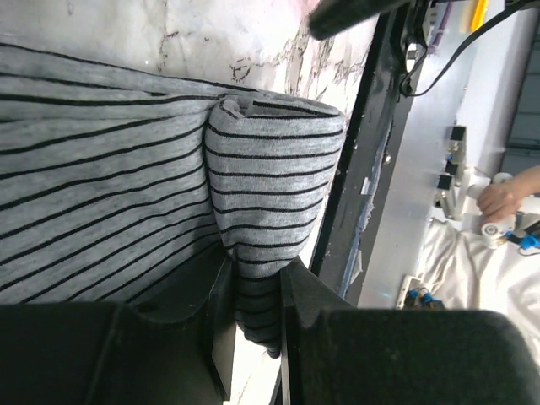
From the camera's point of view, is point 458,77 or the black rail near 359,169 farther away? point 458,77
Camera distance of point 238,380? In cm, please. 18.9
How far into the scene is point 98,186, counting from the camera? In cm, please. 8.1
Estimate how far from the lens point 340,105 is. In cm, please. 22.3
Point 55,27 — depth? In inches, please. 3.1
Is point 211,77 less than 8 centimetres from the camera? No
